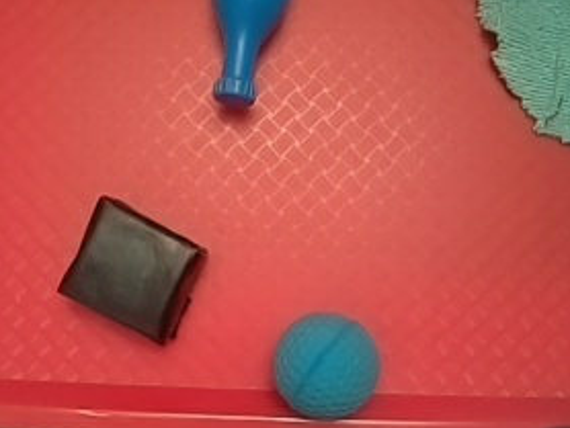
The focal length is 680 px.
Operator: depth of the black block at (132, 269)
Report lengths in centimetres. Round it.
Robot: 25cm
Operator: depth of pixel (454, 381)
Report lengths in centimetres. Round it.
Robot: 29cm
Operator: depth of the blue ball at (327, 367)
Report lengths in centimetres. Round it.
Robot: 25cm
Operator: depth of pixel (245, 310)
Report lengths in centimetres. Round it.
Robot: 28cm
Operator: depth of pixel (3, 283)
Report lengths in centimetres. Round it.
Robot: 27cm
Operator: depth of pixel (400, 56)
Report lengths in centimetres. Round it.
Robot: 30cm
